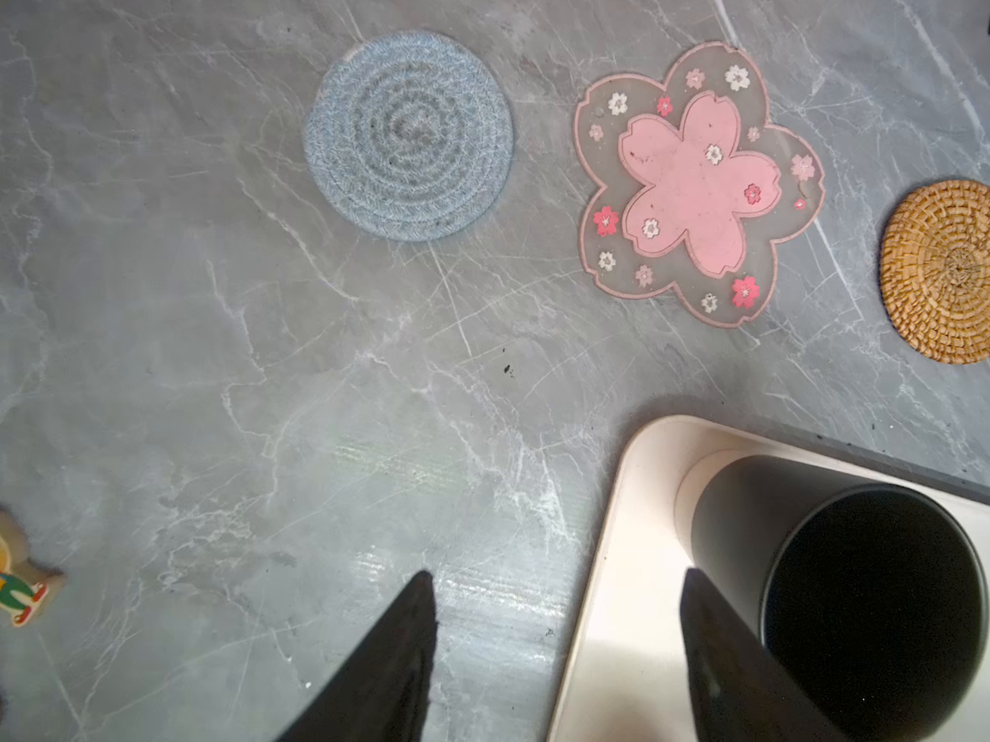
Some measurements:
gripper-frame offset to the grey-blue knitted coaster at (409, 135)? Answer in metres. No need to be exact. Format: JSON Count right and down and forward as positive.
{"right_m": -0.08, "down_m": -0.08, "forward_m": 0.20}
